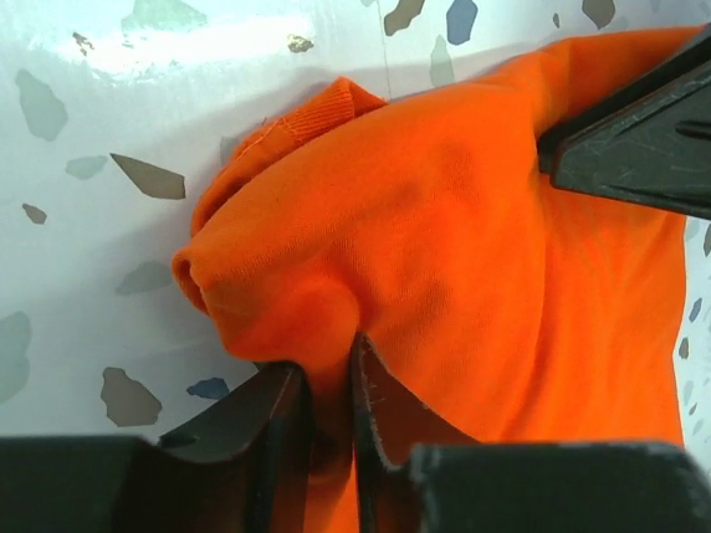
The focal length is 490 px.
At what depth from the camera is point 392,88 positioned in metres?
0.145

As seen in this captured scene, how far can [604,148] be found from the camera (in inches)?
5.56

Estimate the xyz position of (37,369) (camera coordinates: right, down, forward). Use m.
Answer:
(-0.076, 0.025, 0.115)

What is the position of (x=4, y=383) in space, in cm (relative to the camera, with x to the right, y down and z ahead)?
(-8.2, 2.7, 11.2)

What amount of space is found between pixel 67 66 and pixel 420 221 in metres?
0.092

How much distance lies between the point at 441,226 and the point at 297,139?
48mm

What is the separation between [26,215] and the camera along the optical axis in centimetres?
10.6

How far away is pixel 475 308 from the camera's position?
15.7cm

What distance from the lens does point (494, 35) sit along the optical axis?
16.0 cm

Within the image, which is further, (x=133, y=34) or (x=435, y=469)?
(x=133, y=34)

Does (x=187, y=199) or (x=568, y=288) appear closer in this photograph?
(x=187, y=199)

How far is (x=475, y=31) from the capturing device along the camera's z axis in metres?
0.155

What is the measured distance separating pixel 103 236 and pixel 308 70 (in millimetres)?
68

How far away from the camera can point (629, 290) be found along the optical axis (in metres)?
0.211

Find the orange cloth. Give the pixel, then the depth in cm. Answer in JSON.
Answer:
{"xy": [450, 232], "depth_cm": 14.3}

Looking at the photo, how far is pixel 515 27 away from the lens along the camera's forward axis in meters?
0.163

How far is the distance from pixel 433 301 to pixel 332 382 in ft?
0.142

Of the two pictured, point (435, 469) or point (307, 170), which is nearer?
point (435, 469)
